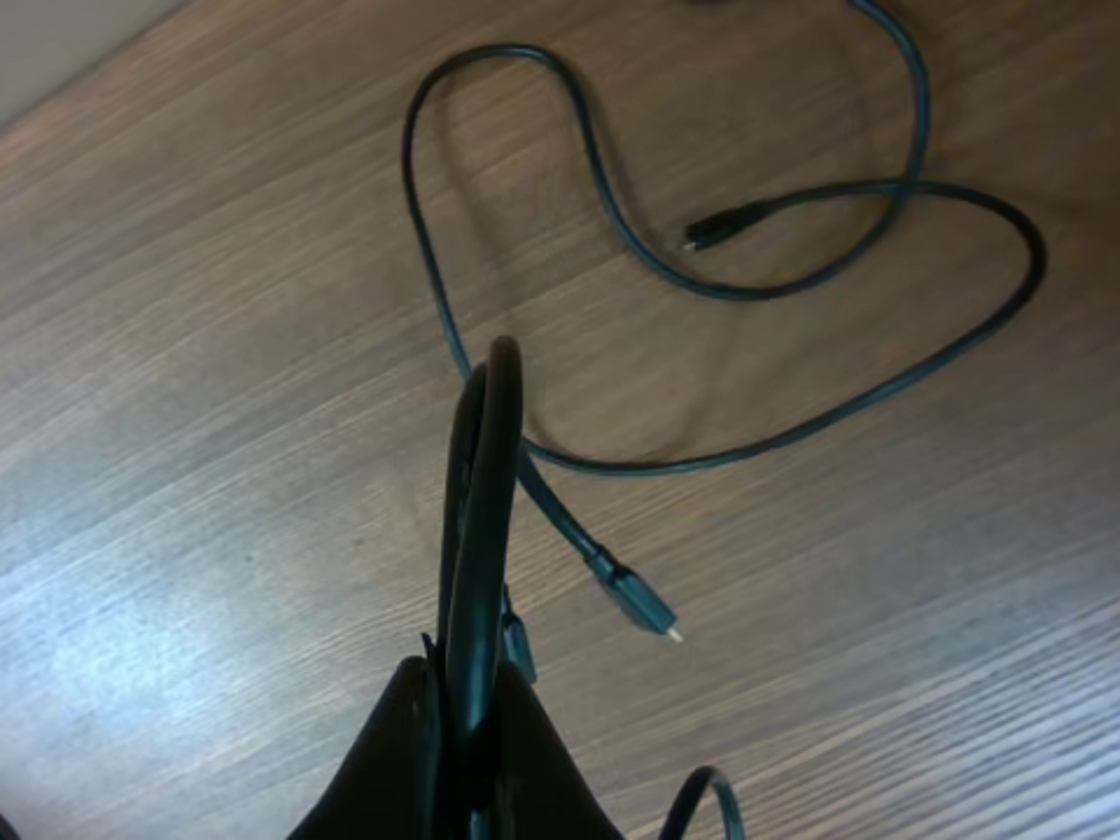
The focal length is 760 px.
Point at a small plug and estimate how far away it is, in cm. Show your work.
Pixel: (624, 584)
Endpoints: (591, 554), (678, 641)
Size in pixels = √((678 - 591)² + (641 - 554)²) = 123 px
Real size ≈ 6.0 cm
Distance from the camera = focal length × real size / size in pixels = 760 × 6.0 / 123 = 37.1 cm
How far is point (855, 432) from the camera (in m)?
0.365
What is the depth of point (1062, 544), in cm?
34.9
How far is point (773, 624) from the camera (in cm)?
36.7
